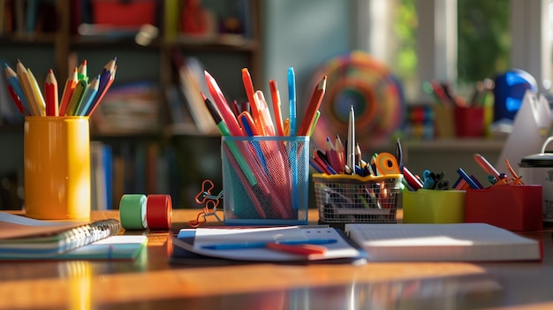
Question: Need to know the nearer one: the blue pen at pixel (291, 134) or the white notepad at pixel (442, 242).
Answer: the white notepad

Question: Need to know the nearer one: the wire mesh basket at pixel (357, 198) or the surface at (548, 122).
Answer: the wire mesh basket at pixel (357, 198)

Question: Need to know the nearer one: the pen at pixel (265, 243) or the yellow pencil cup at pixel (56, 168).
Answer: the pen

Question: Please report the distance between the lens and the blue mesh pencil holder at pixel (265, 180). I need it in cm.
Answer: ~131.1 centimetres

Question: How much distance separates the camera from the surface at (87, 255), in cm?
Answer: ~111.7 centimetres

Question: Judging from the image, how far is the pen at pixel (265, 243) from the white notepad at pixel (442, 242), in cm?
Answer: ~16.8 centimetres

